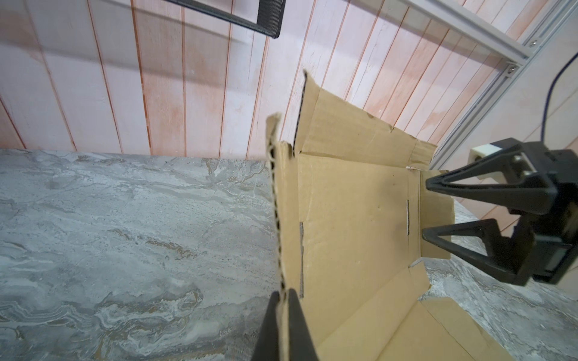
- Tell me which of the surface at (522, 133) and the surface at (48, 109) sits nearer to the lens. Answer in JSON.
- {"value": "surface at (48, 109)"}
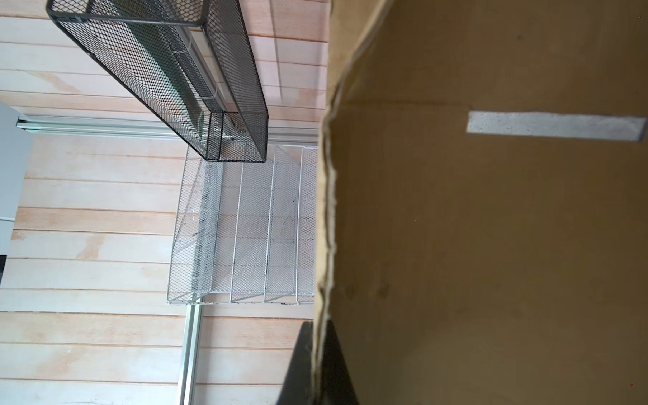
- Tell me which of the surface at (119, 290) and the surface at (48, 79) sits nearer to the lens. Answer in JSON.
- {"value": "surface at (48, 79)"}
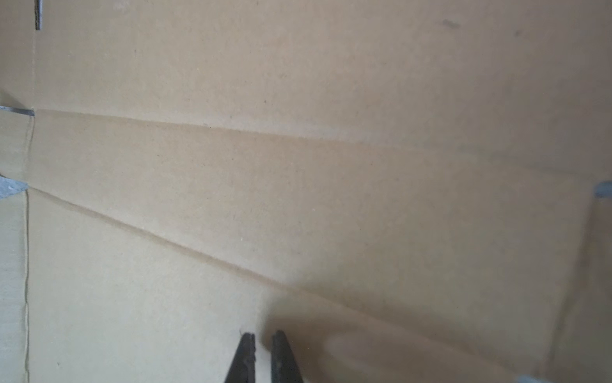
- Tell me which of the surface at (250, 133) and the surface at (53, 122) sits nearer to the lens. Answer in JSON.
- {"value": "surface at (250, 133)"}
